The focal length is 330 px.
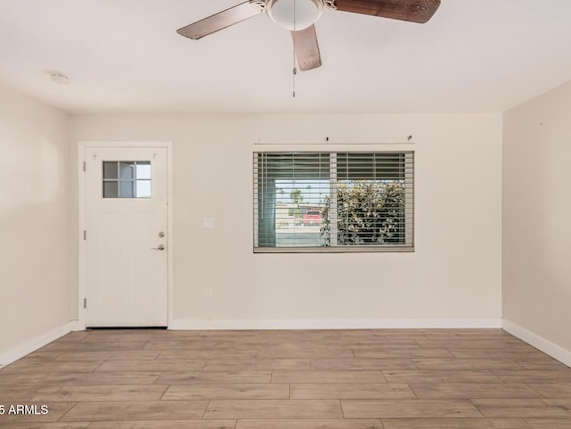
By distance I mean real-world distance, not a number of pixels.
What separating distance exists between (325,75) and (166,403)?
2647 millimetres

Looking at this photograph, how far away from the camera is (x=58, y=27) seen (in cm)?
196

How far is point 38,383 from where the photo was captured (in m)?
2.54

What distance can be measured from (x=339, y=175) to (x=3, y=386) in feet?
11.2

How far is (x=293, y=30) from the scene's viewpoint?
1.58 meters

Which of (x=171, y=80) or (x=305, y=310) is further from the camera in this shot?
(x=305, y=310)

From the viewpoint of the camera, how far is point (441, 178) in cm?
354

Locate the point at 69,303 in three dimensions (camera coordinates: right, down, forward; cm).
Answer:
(-234, 97, 365)

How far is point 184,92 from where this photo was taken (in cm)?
298

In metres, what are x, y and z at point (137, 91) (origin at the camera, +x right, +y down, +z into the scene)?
(-1.31, -1.09, 2.95)

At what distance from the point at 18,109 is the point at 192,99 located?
151cm

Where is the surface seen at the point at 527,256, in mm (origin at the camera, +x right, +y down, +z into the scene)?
(2402, 418, 3143)

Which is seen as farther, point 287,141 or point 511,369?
point 287,141

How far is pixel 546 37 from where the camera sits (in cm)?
197

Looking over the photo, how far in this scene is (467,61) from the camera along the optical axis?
2.32m

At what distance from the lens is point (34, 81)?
277 centimetres

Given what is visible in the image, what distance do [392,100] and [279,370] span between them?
105 inches

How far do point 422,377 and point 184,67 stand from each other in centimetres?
299

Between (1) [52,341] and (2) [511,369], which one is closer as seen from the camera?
(2) [511,369]

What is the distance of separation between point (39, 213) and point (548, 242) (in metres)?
4.80

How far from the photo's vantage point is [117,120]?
3.66 metres
